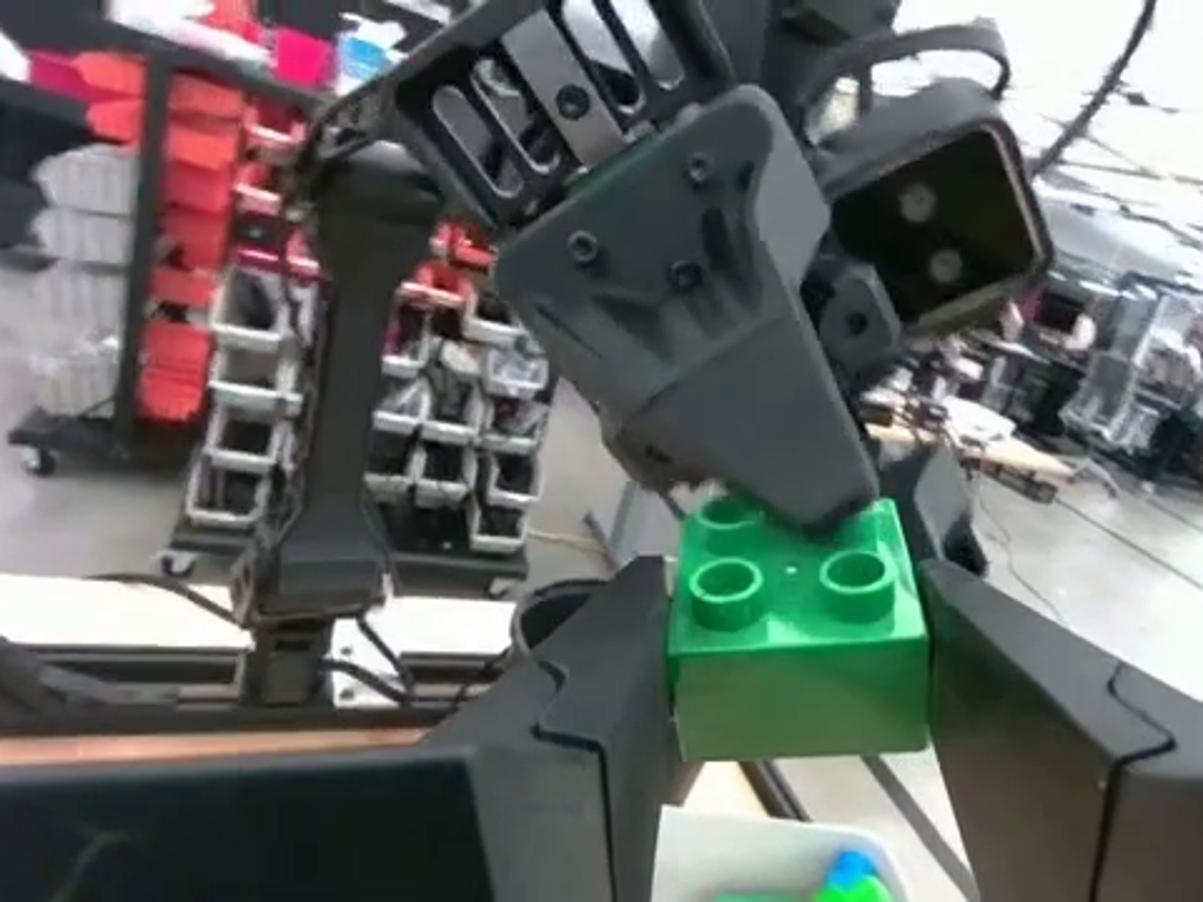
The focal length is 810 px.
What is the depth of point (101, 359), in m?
2.297
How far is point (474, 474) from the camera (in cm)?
227.9
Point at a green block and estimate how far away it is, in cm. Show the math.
Position in the image: (795, 630)
Opposite edges: (796, 532), (796, 755)
Size in pixels = 755 − 532 = 223 px
True size ≈ 2.8 cm
Depth = focal length × true size ÷ size in pixels = 810 × 2.8 ÷ 223 = 10.2 cm
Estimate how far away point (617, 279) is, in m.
0.146
